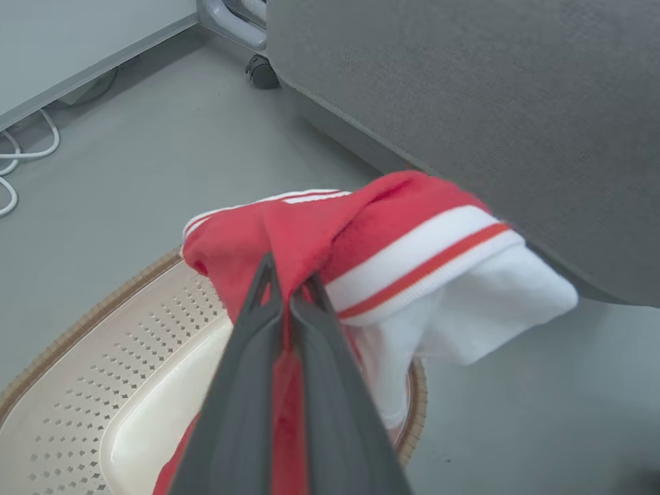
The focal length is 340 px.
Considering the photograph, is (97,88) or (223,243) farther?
(97,88)

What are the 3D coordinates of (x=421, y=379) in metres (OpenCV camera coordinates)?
(0.064, 0.093, 0.248)

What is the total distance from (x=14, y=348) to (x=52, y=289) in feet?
0.26

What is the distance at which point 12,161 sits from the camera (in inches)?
18.44

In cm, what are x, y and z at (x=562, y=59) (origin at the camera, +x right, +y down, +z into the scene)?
(16.7, -13.6, 24.8)

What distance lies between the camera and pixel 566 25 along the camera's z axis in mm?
236

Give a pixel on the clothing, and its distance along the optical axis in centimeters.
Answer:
(407,226), 10.4 centimeters

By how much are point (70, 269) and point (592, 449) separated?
0.66 metres

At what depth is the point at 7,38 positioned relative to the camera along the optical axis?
0.37 meters

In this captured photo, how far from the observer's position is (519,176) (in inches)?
12.71

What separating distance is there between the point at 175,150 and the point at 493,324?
536 mm

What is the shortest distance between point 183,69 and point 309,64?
1.157 feet

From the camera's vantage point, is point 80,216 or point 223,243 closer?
point 223,243

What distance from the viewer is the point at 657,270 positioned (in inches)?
11.80

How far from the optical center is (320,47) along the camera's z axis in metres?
0.37

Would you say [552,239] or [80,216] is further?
[80,216]

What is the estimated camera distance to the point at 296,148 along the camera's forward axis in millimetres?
553

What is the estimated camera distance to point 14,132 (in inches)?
19.37
